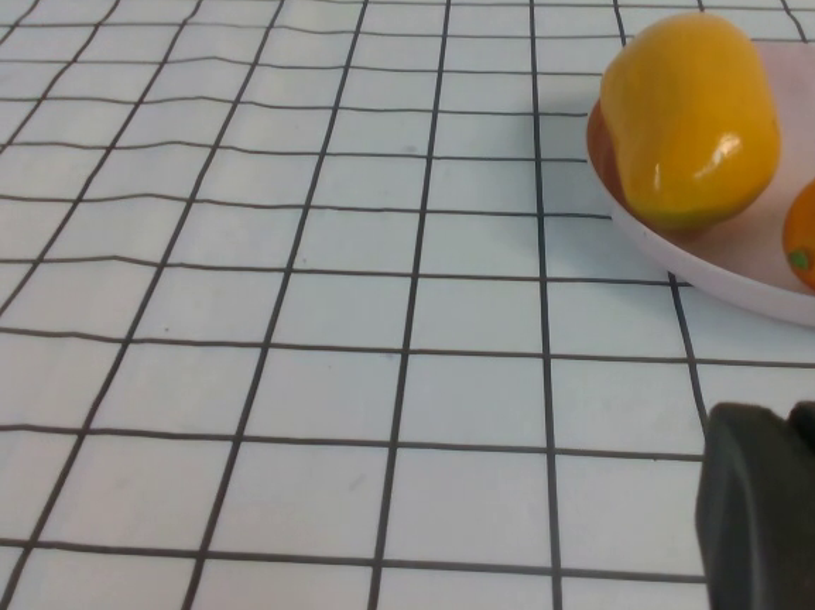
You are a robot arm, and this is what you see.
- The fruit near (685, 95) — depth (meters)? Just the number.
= 0.30
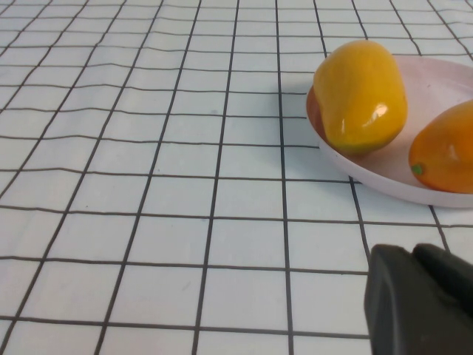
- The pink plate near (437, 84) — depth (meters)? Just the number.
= 0.38
